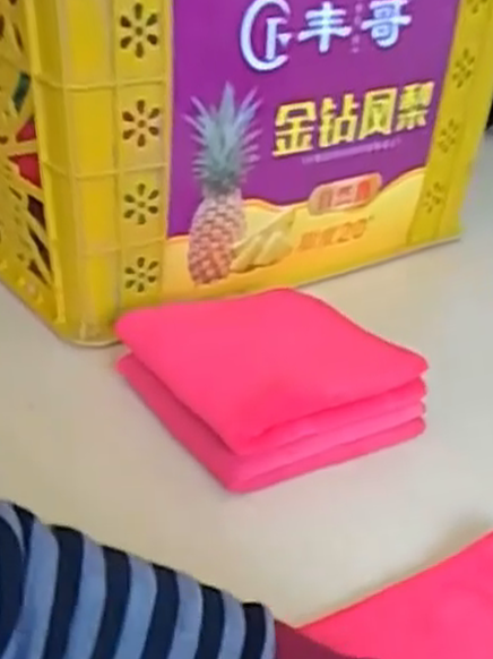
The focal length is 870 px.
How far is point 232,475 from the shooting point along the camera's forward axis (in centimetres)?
56.3

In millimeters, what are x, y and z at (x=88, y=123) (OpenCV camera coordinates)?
(-111, -139, 648)

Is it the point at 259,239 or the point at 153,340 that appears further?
the point at 259,239

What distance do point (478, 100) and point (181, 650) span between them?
748 millimetres

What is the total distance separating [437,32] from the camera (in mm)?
832

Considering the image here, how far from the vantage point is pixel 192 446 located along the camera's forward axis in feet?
1.943

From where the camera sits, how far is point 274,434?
56.5cm

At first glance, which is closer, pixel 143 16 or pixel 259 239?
pixel 143 16

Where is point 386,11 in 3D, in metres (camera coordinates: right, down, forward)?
(0.114, -0.253, 0.778)

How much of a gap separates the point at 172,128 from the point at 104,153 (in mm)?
61

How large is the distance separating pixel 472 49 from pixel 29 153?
1.411ft

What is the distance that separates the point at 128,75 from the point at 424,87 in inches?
12.51

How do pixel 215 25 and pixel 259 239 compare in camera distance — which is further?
pixel 259 239

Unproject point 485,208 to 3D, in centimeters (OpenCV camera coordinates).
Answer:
(35.5, -17.1, 135.3)

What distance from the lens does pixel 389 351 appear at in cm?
63.9

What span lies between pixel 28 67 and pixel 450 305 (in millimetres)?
856

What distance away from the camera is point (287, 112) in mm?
747

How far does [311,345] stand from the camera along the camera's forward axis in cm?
64.4

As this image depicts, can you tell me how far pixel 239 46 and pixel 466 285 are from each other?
804 mm

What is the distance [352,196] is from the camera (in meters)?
0.844

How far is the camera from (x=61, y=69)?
0.632 meters
